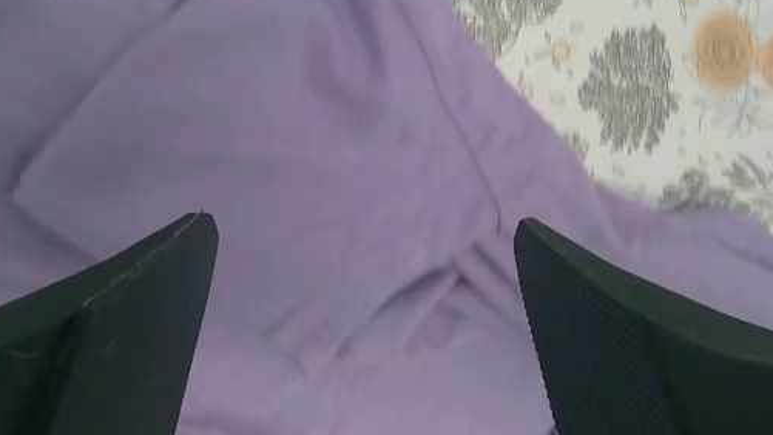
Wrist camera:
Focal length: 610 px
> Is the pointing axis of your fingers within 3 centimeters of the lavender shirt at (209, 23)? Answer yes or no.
No.
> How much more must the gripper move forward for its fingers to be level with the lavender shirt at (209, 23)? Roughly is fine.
The remaining forward travel before the fingers are even with the lavender shirt at (209, 23) is 4 inches.
